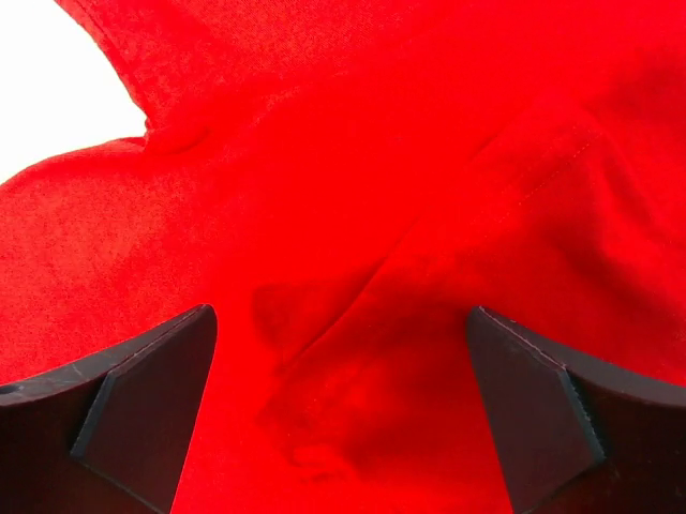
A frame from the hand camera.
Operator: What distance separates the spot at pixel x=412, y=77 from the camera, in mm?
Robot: The depth of the spot at pixel x=412, y=77 is 143 mm.
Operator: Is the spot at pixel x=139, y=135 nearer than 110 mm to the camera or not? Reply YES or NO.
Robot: NO.
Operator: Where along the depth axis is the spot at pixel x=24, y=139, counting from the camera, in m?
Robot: From the viewpoint of this photo, the spot at pixel x=24, y=139 is 0.189 m away.
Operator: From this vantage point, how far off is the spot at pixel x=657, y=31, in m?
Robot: In camera coordinates, the spot at pixel x=657, y=31 has a depth of 0.127 m.
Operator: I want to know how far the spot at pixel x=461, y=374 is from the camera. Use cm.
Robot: Relative to the camera, the spot at pixel x=461, y=374 sits at a depth of 14.8 cm.
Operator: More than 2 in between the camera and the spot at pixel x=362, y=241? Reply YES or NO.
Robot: YES.
